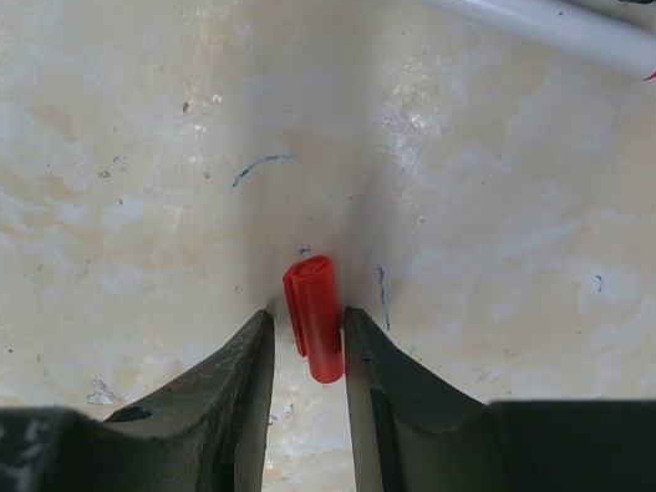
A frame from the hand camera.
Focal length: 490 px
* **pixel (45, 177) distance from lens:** 12 centimeters
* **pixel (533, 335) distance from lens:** 16 centimeters
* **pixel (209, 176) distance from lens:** 13 centimeters
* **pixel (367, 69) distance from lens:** 12 centimeters
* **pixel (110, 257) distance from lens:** 14 centimeters
